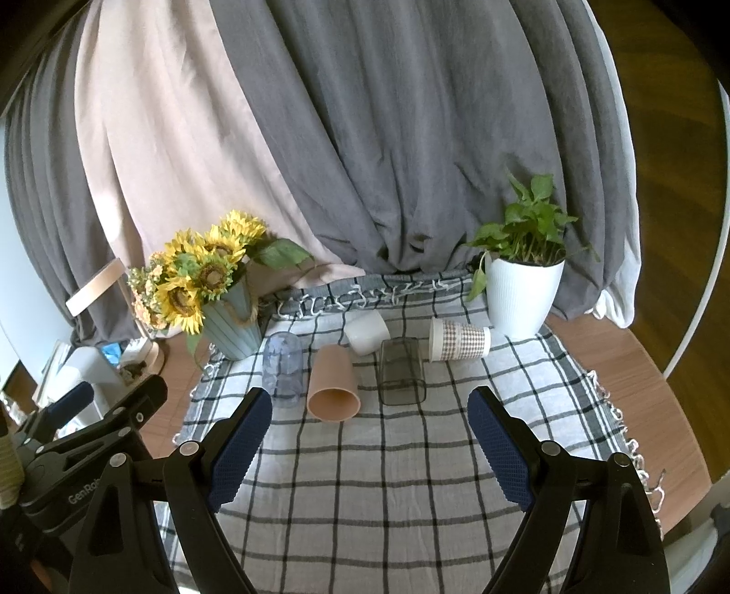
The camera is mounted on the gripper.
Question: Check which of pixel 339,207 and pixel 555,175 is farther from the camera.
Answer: pixel 339,207

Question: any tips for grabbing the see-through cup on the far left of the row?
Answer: grip gently, it may be fragile

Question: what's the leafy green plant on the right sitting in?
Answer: The leafy plant is in a white pot.

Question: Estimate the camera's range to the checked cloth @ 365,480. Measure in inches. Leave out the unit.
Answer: 12.0

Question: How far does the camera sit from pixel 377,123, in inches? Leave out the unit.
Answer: 16.2

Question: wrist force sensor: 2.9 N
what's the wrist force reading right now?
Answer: 2.9 N

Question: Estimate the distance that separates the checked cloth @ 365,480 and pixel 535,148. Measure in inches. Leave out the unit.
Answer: 21.8

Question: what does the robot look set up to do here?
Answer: pick up or upright tipped cups

